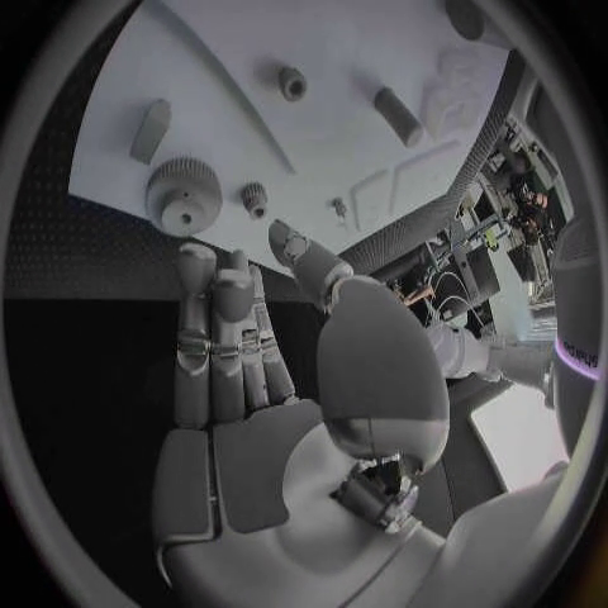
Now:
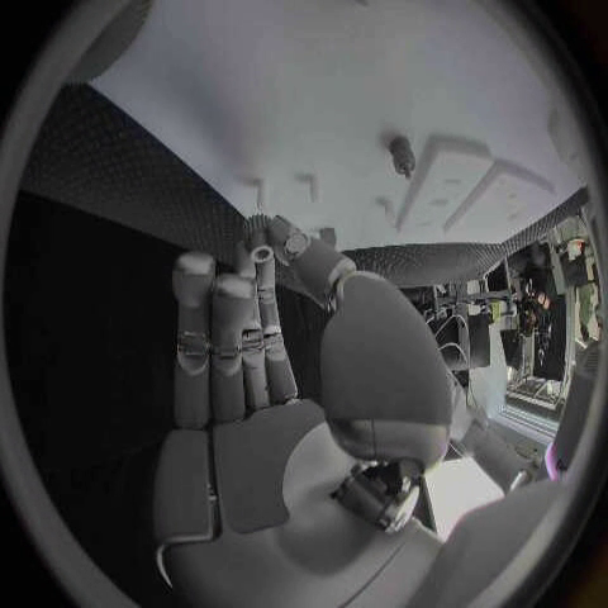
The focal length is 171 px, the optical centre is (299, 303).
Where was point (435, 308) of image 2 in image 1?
[433, 263]
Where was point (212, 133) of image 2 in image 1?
[247, 238]
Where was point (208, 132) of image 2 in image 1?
[245, 238]
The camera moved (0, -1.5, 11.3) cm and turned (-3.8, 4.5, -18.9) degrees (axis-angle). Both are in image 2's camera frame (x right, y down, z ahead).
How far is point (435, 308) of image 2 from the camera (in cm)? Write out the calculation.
Match in image 1: (433, 263)
Lens distortion: too large to triangulate
Depth ≈ 94.9 cm
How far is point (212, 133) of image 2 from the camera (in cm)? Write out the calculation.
Match in image 1: (247, 238)
Lens distortion: too large to triangulate
Depth ≈ 7.5 cm
